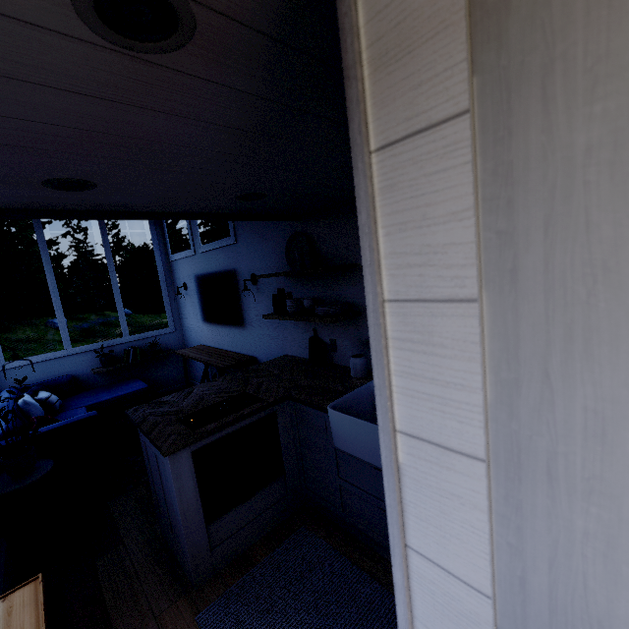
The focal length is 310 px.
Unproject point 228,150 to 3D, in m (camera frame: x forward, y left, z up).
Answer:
(1.34, 0.37, 0.70)

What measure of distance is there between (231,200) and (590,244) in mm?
2197

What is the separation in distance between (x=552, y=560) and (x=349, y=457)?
1977 mm

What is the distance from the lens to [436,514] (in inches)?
19.7

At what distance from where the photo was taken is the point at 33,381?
4777 mm

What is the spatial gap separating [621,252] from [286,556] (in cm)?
276

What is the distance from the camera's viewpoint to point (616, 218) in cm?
30

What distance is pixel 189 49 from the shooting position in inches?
28.7

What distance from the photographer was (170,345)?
612cm

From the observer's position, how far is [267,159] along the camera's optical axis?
4.93 ft

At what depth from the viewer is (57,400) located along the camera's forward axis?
433cm

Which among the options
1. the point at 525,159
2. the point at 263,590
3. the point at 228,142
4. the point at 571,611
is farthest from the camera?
the point at 263,590

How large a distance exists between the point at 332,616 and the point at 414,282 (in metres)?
2.32

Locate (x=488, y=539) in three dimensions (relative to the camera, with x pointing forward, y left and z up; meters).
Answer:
(0.44, -0.25, -0.32)

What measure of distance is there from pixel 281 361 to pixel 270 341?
518 millimetres

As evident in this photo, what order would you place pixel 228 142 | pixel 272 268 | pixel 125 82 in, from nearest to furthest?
pixel 125 82
pixel 228 142
pixel 272 268

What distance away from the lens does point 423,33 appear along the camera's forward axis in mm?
381

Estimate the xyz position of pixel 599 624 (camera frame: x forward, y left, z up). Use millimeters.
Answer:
(370, -335, -365)

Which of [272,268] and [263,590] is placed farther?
[272,268]

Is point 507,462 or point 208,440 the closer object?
point 507,462

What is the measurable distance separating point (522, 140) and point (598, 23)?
0.10 meters

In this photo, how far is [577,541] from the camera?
1.21 ft

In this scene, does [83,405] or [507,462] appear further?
[83,405]
